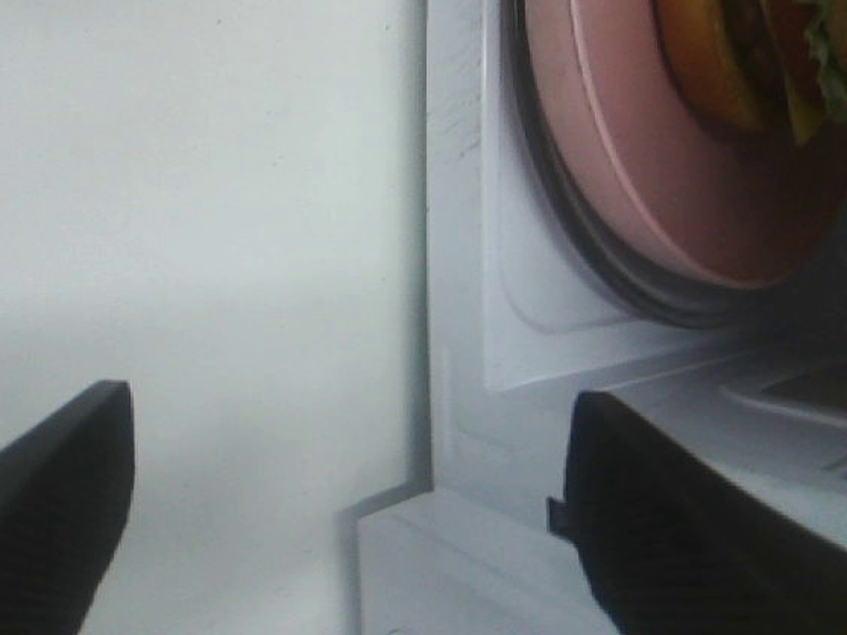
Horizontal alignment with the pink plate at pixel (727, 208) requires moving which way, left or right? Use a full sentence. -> The side of the gripper that the pink plate at pixel (727, 208) is on is the right.
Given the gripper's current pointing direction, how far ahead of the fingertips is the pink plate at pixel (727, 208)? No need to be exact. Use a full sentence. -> Moving straight along its axis, the tool tip reaches the level of the pink plate at pixel (727, 208) after 17 centimeters.
